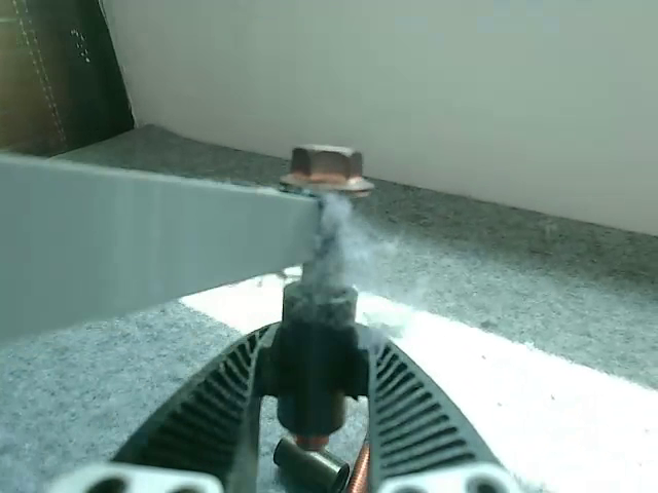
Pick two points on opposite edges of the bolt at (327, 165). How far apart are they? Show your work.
Actual size ≈ 1.1 cm
Endpoints: (326, 191), (329, 146)
Size in the image = √((329 − 326)² + (191 − 146)²) = 45 px
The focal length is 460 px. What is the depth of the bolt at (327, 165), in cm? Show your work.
Depth = focal length × actual size / size in the image = 460 × 1.1 / 45 = 11.2 cm
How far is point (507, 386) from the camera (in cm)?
26.7
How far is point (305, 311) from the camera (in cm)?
11.0
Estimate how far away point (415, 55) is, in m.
0.429
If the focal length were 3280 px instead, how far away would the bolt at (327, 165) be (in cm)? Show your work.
Depth = focal length × actual size / size in the image = 3280 × 1.1 / 45 = 80.2 cm
